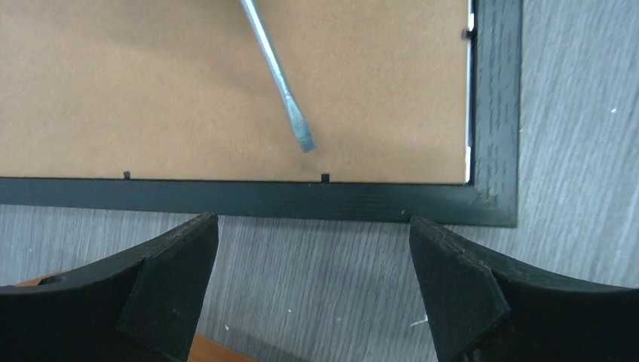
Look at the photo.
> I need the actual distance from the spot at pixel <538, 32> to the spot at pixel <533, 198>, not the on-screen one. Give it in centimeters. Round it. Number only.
8
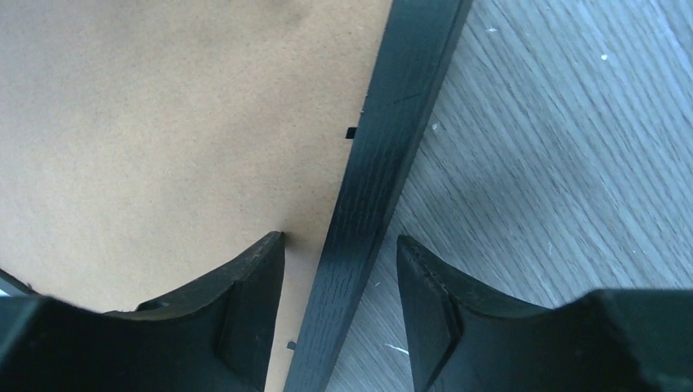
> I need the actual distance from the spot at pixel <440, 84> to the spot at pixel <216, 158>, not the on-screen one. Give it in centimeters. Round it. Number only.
9
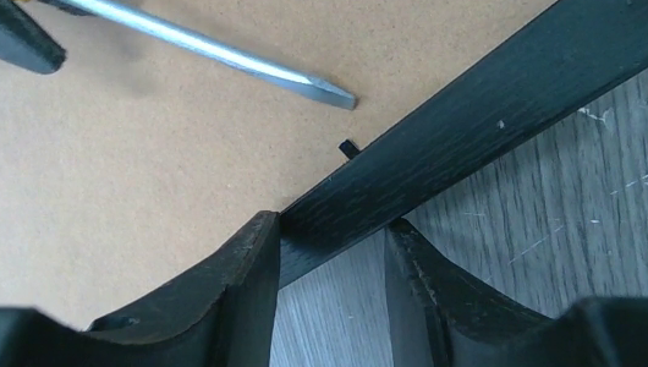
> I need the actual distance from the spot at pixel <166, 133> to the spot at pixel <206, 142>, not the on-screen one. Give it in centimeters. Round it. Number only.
2
